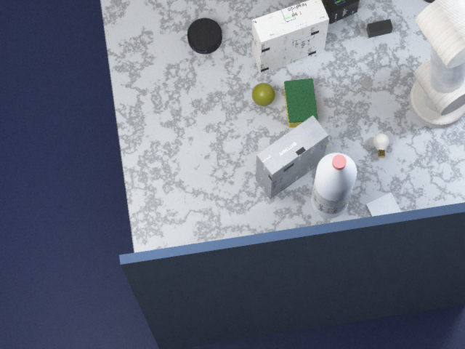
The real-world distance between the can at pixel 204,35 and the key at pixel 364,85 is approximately 0.4 m.
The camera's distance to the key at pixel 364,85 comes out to 2.9 m.
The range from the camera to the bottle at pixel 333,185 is 2.6 m.
